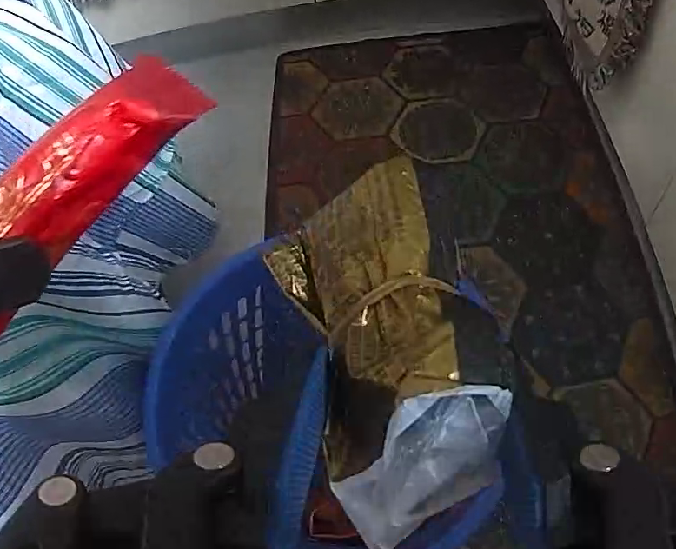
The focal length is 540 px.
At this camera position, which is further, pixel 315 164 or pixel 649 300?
pixel 315 164

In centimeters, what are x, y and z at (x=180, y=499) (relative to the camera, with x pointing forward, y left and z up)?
(7.2, 2.3, -3.3)

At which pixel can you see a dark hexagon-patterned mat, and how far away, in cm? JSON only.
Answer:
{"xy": [500, 152], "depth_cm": 70.4}

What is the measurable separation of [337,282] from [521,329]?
513mm

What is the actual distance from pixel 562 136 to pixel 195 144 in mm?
546

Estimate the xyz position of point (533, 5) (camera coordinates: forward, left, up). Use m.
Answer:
(0.754, -0.312, 0.434)

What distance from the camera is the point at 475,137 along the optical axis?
0.722 meters

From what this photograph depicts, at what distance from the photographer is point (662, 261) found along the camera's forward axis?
18.99 inches

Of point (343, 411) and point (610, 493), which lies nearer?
point (610, 493)

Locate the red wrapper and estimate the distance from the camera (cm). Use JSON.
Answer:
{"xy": [83, 152], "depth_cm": 19.4}

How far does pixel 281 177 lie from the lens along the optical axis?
737mm

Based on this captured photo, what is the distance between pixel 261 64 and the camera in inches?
33.47

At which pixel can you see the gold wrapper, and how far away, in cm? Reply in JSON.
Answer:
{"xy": [387, 274], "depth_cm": 12.6}

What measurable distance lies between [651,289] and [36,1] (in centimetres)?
69.9

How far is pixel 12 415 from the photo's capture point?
27.8 centimetres

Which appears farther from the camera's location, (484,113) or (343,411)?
(484,113)

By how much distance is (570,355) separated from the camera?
1.884 feet

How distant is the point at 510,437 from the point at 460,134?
0.688 meters

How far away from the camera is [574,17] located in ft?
1.598

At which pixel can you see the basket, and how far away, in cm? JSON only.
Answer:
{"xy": [214, 360], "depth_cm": 42.3}

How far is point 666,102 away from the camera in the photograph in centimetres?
41.2
